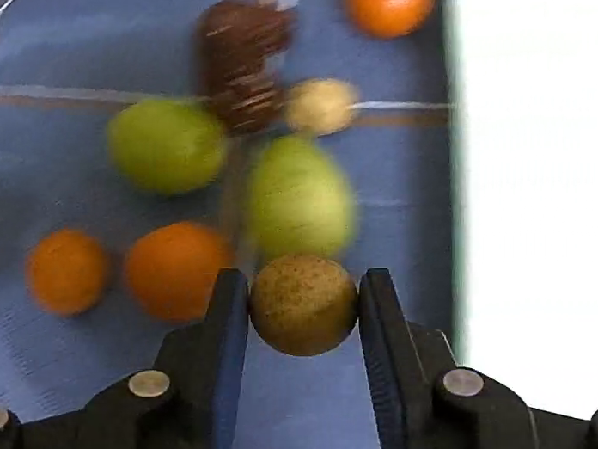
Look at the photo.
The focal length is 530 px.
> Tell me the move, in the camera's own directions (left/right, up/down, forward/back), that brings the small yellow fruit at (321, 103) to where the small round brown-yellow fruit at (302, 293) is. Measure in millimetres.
8 mm to the left, 49 mm down, 94 mm back
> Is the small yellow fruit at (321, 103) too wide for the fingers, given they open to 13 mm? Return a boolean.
true
